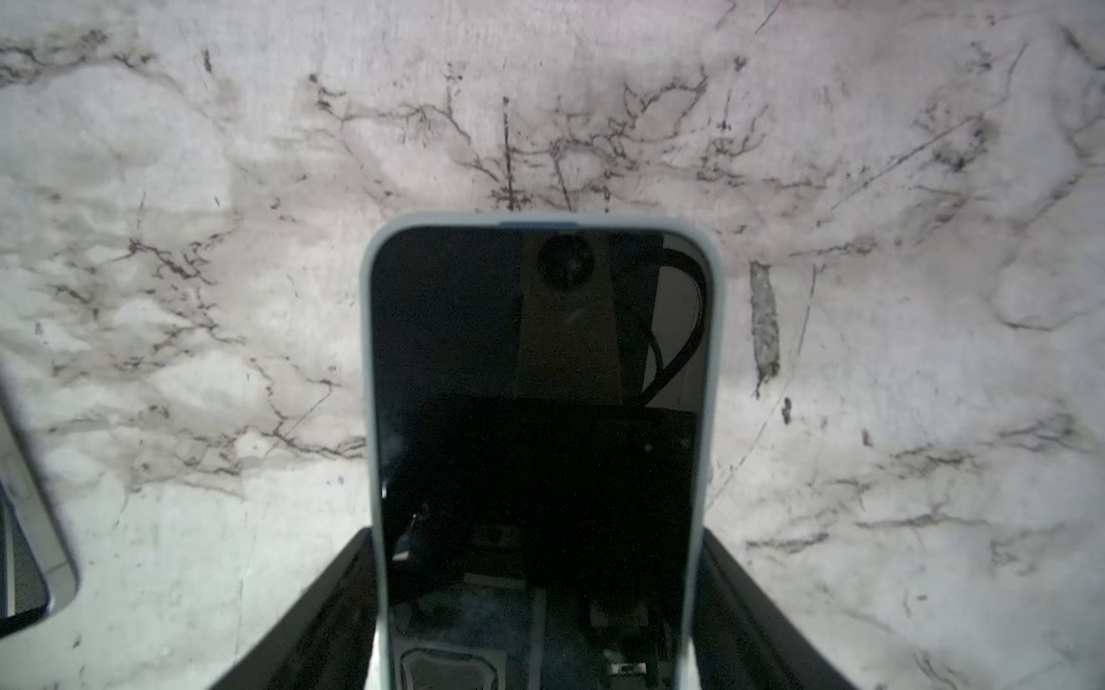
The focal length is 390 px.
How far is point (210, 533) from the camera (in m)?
0.150
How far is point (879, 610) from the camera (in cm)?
14.4
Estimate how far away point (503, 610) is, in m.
0.093
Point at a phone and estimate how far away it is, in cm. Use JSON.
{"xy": [550, 602], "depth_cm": 9.2}
